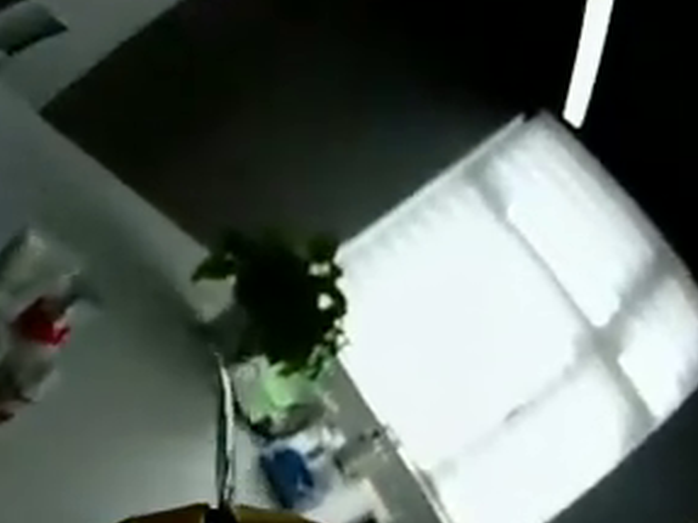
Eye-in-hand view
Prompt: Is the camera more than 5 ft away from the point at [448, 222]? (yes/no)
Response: Yes.

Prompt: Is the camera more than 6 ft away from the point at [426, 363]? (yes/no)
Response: Yes.

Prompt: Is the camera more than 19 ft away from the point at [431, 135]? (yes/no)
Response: No.

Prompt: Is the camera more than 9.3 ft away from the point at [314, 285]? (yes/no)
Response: No.

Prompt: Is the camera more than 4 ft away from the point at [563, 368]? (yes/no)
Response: Yes.

